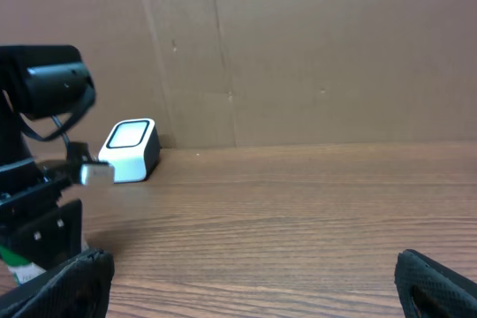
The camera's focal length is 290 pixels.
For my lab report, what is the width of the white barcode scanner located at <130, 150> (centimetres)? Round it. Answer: 11 centimetres
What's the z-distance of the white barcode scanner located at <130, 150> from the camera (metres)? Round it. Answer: 0.53 metres
